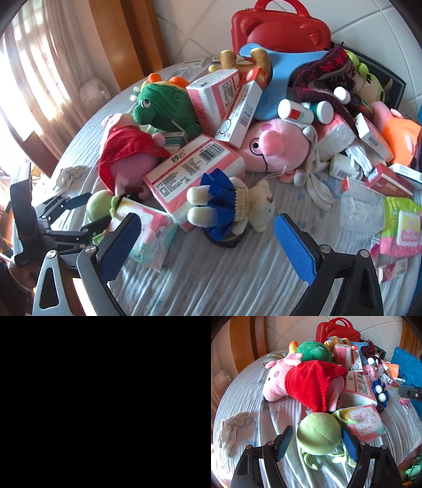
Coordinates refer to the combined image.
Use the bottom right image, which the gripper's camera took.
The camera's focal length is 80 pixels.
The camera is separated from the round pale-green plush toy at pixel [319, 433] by 9.3cm.
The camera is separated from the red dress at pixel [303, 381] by 12.5cm.
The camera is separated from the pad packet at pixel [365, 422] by 11.2cm.
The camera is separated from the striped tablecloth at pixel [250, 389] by 20.7cm.
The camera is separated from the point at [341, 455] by 10.2cm.
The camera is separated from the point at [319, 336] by 38.8cm.
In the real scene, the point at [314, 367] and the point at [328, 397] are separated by 5.2cm, point to point.
